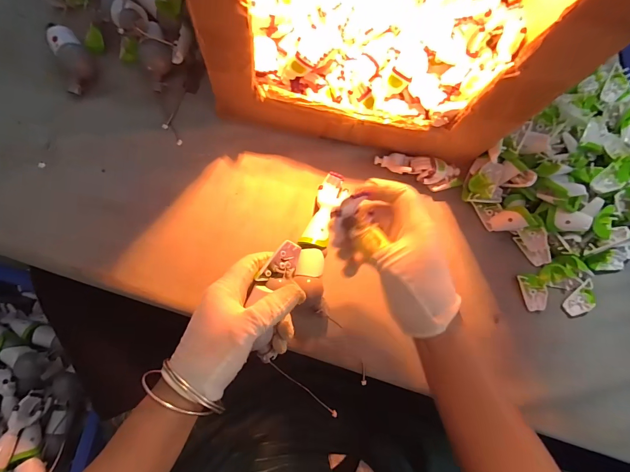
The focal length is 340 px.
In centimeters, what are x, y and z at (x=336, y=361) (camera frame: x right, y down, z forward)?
(2.4, 13.8, 37.3)

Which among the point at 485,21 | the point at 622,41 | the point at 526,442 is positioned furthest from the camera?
the point at 485,21

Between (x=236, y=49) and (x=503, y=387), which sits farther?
(x=503, y=387)

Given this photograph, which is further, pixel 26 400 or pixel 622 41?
pixel 26 400

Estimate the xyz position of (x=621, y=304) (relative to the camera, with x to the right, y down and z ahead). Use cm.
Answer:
(37.0, 8.3, 41.8)

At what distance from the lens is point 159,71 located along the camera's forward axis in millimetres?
394

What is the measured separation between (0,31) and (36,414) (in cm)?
48.8

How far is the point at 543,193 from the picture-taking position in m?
0.400

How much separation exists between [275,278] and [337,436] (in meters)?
0.224

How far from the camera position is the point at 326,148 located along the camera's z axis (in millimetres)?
430

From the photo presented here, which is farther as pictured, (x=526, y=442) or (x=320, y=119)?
(x=320, y=119)

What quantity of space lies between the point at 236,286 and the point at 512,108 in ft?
0.938

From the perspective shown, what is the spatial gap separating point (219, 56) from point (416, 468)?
0.508 metres

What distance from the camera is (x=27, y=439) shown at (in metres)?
0.447

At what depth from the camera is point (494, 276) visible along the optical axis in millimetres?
412

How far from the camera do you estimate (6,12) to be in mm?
398

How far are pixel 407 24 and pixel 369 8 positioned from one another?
0.049 metres

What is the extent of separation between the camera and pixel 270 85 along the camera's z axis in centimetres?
37.2

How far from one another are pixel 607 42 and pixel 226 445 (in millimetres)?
496

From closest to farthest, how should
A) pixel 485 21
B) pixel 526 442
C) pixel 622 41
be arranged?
pixel 622 41 → pixel 526 442 → pixel 485 21

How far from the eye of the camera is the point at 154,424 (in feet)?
0.837

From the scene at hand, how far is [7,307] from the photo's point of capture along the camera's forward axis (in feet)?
1.699

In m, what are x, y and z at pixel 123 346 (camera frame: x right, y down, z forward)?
(-0.233, 0.134, 0.409)
